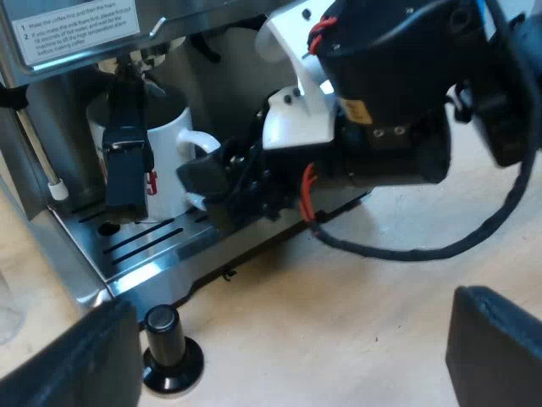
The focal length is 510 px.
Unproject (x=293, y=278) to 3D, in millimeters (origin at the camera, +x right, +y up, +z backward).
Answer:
(15, -58, -482)

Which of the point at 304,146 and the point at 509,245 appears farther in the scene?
the point at 509,245

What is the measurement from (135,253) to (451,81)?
286 mm

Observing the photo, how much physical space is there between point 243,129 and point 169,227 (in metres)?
0.17

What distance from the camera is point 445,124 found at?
0.28m

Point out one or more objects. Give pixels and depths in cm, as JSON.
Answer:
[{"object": "light table", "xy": [356, 322], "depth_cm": 44.7}, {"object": "tamper", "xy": [169, 348], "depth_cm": 37.2}]

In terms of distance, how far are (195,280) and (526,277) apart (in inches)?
12.16

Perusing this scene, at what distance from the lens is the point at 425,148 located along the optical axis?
27.7cm

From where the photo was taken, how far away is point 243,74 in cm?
52.5

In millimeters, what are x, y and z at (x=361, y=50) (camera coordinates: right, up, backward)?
(38, 75, -234)

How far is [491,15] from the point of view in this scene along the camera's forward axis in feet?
0.77

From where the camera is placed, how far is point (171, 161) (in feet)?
1.37

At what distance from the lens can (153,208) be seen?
0.44 m

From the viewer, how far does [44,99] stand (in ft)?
1.31

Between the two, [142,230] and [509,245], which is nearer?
[142,230]

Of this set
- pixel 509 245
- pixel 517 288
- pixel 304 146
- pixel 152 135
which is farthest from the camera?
pixel 509 245

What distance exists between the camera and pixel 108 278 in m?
0.41

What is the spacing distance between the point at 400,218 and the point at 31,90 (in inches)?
14.41
